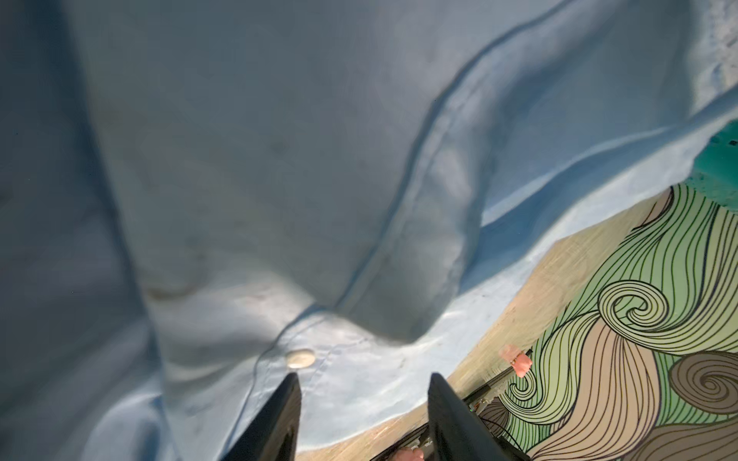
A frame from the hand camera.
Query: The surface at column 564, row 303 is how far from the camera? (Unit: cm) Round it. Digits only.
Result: 54
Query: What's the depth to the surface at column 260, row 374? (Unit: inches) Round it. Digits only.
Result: 5
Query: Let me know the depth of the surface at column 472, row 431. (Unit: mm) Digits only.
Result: 66
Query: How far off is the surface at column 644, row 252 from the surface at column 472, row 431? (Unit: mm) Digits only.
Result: 714
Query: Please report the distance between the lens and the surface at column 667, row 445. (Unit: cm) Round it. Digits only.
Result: 51
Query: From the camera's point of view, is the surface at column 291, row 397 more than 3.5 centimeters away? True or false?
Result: true
